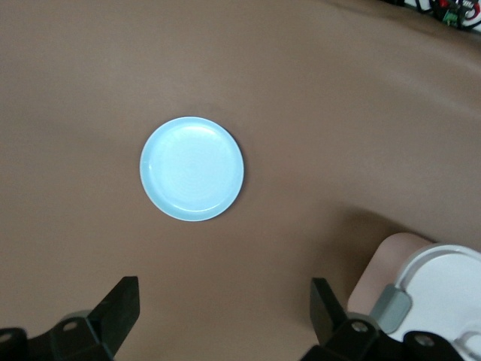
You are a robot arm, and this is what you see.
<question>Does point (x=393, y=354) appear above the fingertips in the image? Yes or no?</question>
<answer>No.</answer>
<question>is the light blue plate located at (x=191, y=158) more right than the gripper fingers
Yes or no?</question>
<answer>no</answer>
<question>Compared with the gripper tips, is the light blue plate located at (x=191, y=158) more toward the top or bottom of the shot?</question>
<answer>The light blue plate located at (x=191, y=158) is closer to the top edge than the gripper tips.</answer>
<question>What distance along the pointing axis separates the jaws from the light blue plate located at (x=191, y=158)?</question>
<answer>Estimated 36.8 cm.</answer>
